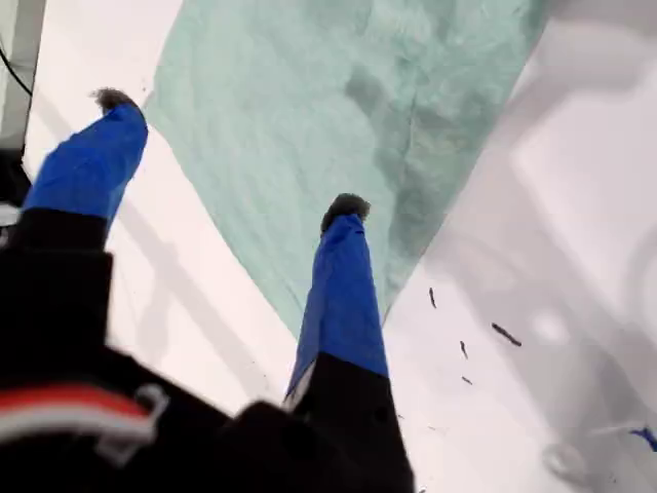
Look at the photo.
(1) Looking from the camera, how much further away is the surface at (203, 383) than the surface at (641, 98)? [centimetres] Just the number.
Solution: 26.8
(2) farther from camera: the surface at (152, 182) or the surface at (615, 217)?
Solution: surface at (152, 182)
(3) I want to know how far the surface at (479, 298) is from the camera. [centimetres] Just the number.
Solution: 24.7
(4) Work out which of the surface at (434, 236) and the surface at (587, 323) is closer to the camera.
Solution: surface at (587, 323)
